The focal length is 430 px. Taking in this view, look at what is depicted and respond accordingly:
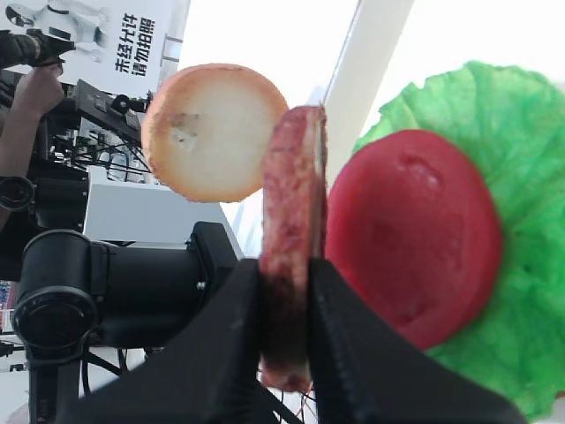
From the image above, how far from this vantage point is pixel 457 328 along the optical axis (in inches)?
5.44

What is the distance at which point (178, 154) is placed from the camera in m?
0.27

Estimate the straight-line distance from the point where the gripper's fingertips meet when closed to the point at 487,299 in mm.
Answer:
64

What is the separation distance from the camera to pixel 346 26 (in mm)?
261

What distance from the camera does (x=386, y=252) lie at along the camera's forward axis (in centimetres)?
16.4

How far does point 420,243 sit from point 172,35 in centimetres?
299.6

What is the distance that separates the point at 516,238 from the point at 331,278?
2.52 inches

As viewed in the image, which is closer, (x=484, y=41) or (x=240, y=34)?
(x=484, y=41)

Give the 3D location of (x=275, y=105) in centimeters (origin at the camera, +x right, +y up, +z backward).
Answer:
(-0.6, 6.0, -27.9)

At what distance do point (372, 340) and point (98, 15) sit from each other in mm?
2989

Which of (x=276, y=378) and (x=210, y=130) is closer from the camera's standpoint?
(x=276, y=378)

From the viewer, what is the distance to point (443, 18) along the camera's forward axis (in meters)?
0.19

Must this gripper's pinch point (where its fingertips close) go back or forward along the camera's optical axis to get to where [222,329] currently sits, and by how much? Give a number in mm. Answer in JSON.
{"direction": "back", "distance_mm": 41}

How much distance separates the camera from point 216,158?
0.919 ft

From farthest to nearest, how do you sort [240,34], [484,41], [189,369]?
[240,34]
[484,41]
[189,369]

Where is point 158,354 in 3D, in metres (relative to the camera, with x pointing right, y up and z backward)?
(-0.021, -0.026, -0.073)

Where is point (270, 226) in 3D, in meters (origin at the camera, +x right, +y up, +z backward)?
(-0.004, -0.007, -0.106)

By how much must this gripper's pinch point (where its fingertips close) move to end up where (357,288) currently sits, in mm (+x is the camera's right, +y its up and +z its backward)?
(30, -12, -54)

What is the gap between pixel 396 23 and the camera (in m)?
0.21

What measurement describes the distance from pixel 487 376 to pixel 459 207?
0.172 feet

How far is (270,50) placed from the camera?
1.174 ft

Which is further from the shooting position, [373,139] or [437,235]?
[373,139]

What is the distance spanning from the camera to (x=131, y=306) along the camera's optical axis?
0.40m

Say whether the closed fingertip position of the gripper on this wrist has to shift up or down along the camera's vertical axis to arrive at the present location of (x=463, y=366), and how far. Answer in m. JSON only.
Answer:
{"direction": "down", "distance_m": 0.029}

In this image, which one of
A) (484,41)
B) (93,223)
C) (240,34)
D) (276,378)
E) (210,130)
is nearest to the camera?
(276,378)

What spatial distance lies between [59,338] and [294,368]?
1.083ft

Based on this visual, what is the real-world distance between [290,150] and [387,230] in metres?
0.07
